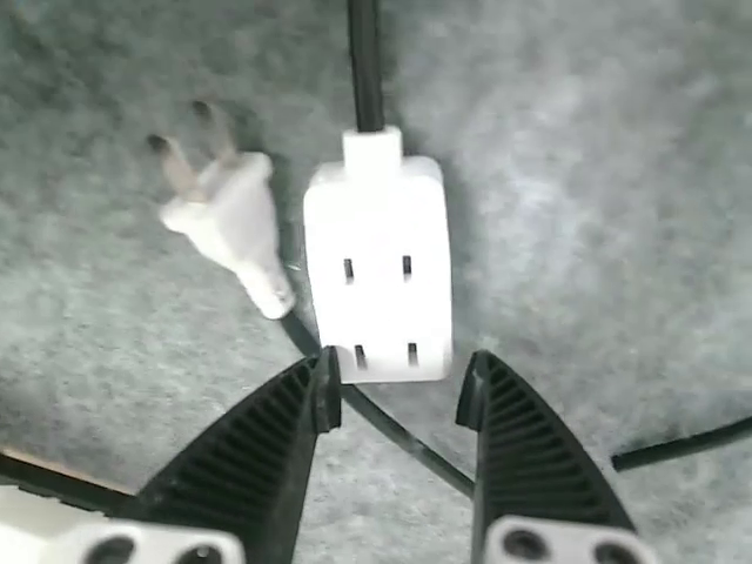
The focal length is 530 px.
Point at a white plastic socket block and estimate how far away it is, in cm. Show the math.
Pixel: (377, 229)
Edge pixels: (307, 261), (449, 251)
Size in the image = √((449 − 307)² + (261 − 251)²) = 142 px
True size ≈ 2.9 cm
Depth = focal length × true size ÷ size in the image = 530 × 2.9 ÷ 142 = 10.8 cm
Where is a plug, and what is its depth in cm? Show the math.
Pixel: (220, 206)
Edge pixels: (196, 247), (272, 169)
Size in the image = √((272 − 196)² + (247 − 169)²) = 109 px
True size ≈ 2.4 cm
Depth = focal length × true size ÷ size in the image = 530 × 2.4 ÷ 109 = 11.7 cm
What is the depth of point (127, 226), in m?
0.129
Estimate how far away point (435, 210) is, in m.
0.102
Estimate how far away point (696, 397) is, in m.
0.144
